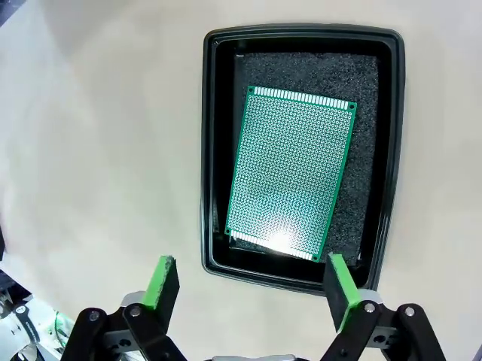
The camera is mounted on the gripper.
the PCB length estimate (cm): 12
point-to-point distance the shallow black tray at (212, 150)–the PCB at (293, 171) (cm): 6
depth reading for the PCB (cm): 20
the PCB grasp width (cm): 8
